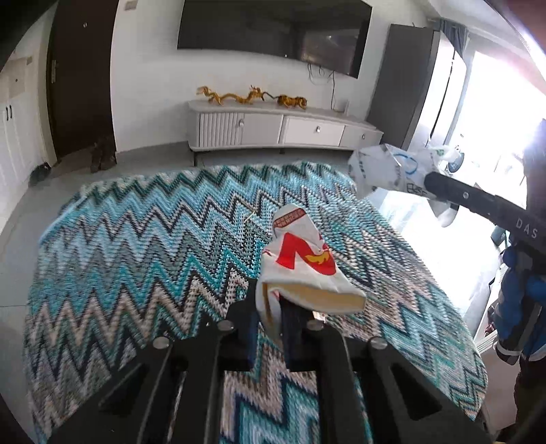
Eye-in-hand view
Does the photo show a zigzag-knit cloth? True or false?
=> true
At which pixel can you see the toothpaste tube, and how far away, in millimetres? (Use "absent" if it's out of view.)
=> absent
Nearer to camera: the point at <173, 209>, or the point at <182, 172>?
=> Going with the point at <173, 209>.
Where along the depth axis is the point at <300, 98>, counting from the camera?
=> That's 1424 mm.
